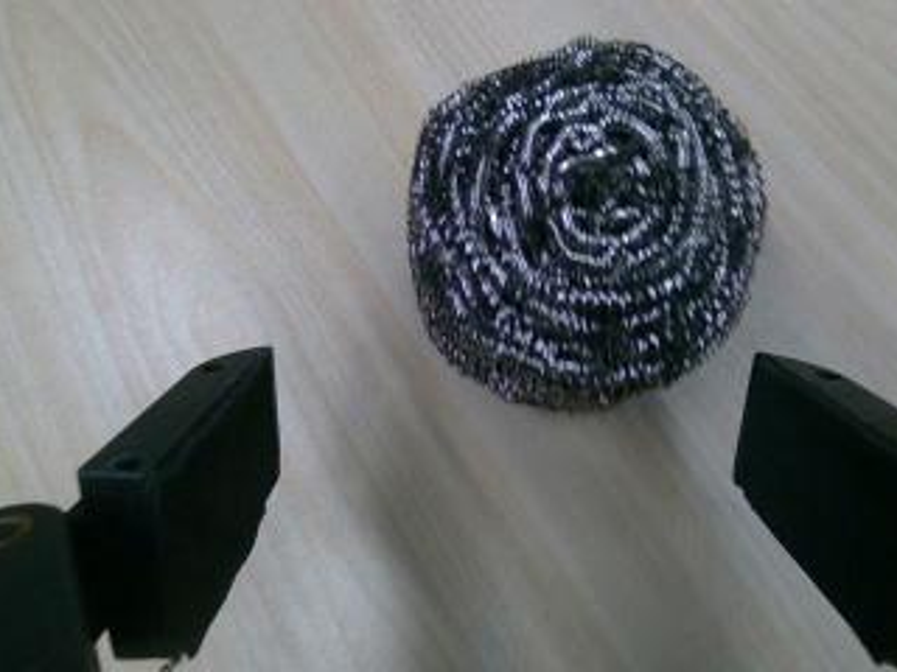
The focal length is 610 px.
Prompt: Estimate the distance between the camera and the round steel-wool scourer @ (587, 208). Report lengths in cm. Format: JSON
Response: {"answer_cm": 9.1}

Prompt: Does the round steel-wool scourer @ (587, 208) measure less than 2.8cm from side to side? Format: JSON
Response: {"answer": false}

